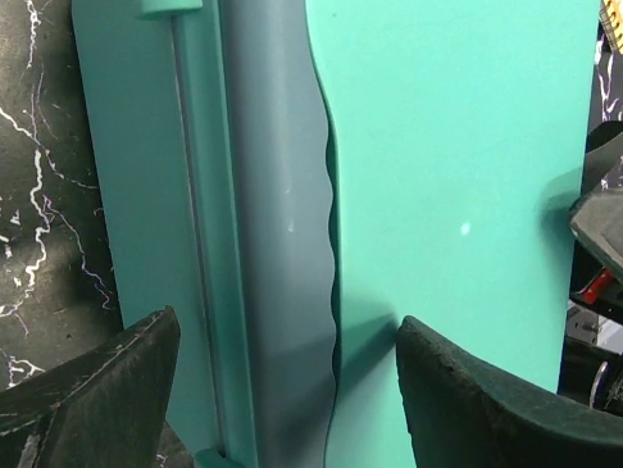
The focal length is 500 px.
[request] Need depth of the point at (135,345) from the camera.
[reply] Around 11.1 cm
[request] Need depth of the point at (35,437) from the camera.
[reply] Around 6.6 cm
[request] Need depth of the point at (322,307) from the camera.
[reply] Around 13.0 cm
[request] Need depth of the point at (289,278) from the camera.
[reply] Around 12.1 cm
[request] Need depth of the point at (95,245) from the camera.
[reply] Around 24.2 cm
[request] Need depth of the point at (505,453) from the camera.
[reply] Around 7.1 cm
